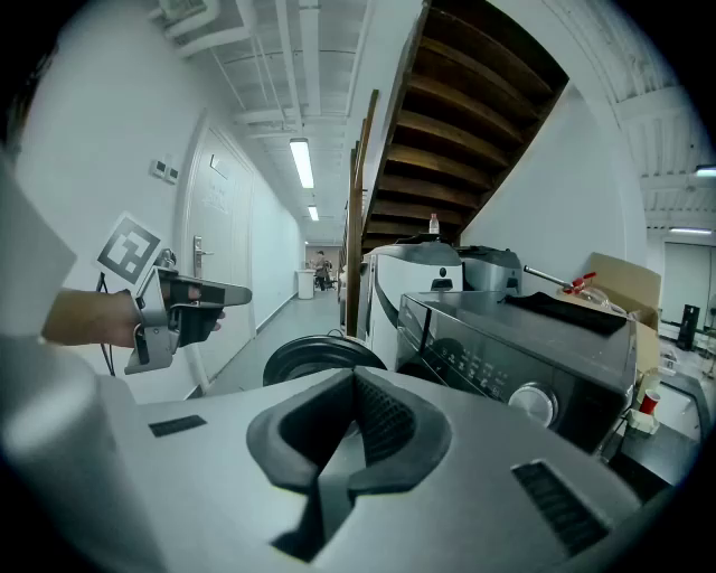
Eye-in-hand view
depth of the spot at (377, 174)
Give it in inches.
It's roughly 47.8 inches from the lens.
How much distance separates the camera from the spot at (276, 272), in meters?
Its depth is about 2.871 meters.
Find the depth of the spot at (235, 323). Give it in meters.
The camera is 1.535 meters from the spot at (235, 323).
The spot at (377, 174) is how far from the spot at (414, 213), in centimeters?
Straight line: 63.3 centimeters.
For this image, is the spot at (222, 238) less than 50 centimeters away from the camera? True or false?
False.
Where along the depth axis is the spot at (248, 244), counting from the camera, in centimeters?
Its depth is about 182.4 centimeters.
